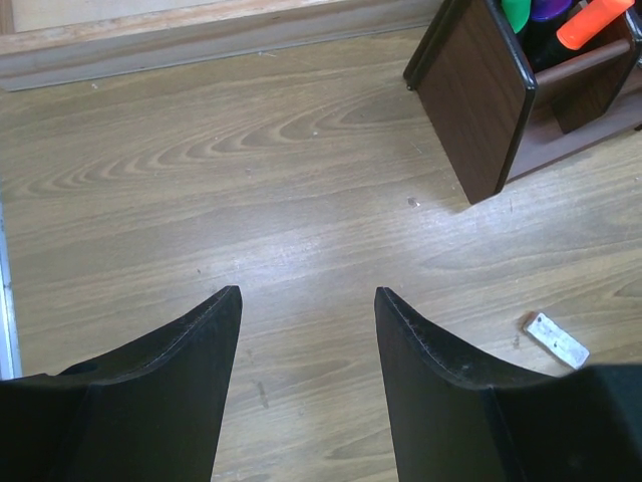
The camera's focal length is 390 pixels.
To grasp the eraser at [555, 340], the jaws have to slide right.
